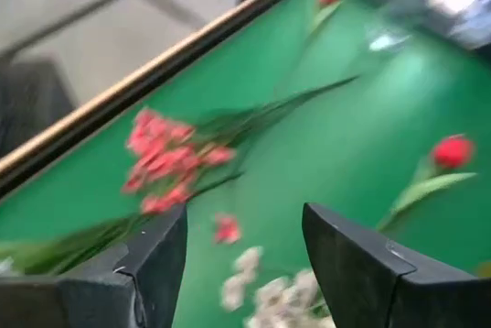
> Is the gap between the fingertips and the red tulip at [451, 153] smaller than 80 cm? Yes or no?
yes
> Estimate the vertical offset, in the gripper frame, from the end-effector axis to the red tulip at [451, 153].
down: 6.0 cm
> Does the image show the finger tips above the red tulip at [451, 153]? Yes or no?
no
